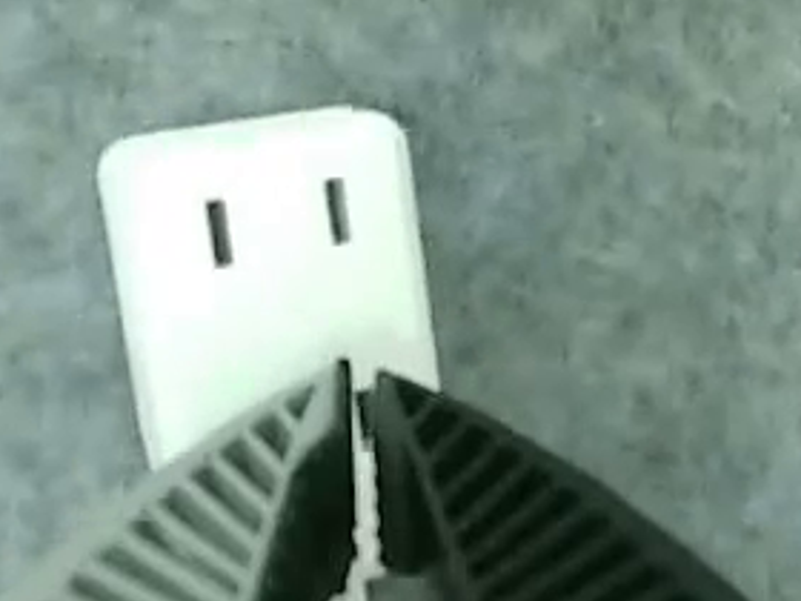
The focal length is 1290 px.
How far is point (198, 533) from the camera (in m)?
0.10
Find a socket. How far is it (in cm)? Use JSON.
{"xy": [270, 250], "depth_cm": 13.6}
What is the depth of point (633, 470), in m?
0.17
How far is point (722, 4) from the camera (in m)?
0.18
